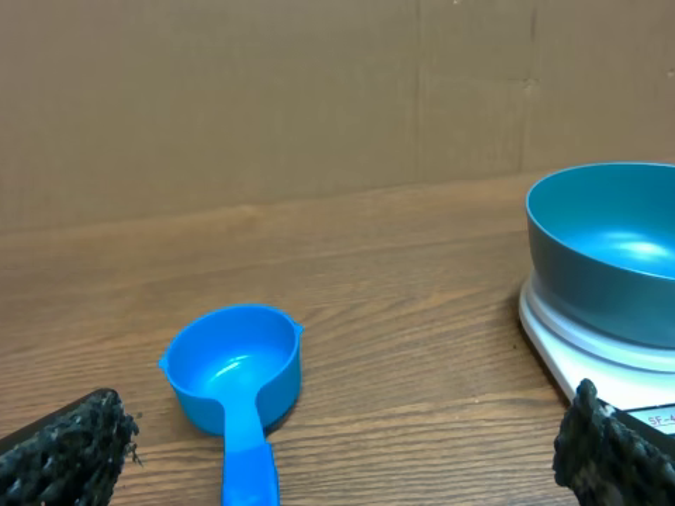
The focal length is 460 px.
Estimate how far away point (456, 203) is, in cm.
55.9
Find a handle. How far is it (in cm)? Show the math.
Pixel: (252, 475)
Opposite edges: (224, 474), (276, 474)
Size in the image = 276 − 224 = 52 px
True size ≈ 2.5 cm
Depth = focal length × true size / size in the image = 460 × 2.5 / 52 = 22.1 cm
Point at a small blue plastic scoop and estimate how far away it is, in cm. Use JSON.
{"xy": [229, 363], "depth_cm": 33.1}
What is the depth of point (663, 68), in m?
0.585
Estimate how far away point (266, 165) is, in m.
0.586
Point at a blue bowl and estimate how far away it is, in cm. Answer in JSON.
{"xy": [664, 241], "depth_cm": 35.3}
